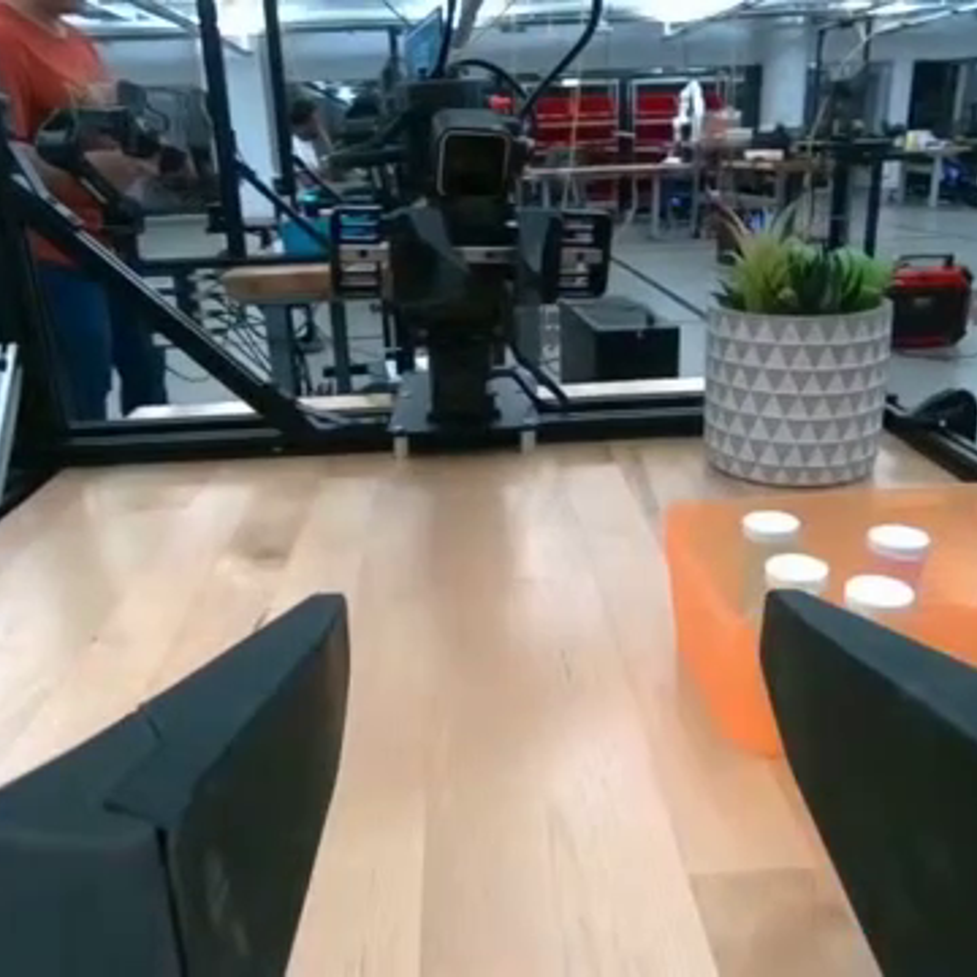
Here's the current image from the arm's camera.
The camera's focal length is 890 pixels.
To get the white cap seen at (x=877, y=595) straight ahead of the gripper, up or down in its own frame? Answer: Shift down.
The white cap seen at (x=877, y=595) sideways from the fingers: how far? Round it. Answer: From here, 0.15 metres right.
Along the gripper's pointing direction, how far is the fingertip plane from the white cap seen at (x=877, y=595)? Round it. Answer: About 0.24 metres, forward only.
